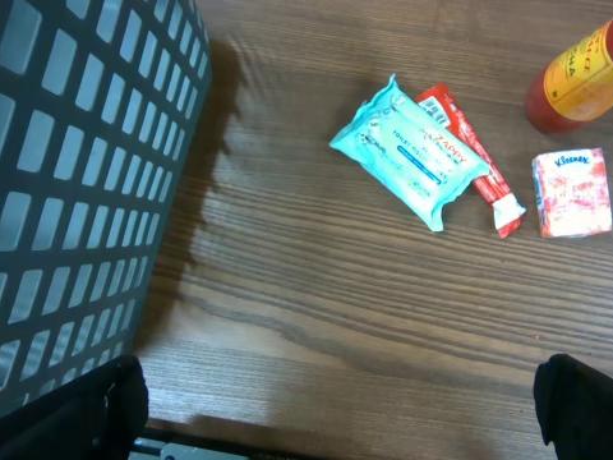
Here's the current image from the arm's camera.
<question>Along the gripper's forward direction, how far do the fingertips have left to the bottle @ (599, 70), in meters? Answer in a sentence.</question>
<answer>To be level with the bottle @ (599, 70), the gripper must still advance 0.229 meters.</answer>
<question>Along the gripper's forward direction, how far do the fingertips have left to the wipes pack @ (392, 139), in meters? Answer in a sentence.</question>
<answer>To be level with the wipes pack @ (392, 139), the gripper must still advance 0.287 meters.</answer>
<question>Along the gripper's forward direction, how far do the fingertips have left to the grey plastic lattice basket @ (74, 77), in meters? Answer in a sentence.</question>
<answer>To be level with the grey plastic lattice basket @ (74, 77), the gripper must still advance 0.131 meters.</answer>
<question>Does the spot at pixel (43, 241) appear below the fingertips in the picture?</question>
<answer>No.</answer>
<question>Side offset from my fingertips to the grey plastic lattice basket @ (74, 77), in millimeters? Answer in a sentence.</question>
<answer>Compared with the fingertips, the grey plastic lattice basket @ (74, 77) sits off to the side by 126 millimeters left.</answer>
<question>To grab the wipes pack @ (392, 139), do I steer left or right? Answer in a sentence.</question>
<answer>Measured against the claw, the wipes pack @ (392, 139) lies right.</answer>
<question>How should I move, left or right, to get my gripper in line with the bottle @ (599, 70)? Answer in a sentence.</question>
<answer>The lateral correction needed for the bottle @ (599, 70) is to the right.</answer>
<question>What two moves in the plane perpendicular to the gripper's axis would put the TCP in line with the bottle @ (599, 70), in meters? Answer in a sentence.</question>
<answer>The in-plane displacement from the gripper axis to the bottle @ (599, 70) amounts to 0.172 meters right and 0.047 meters up.</answer>
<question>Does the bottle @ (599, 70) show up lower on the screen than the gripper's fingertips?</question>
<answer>No.</answer>
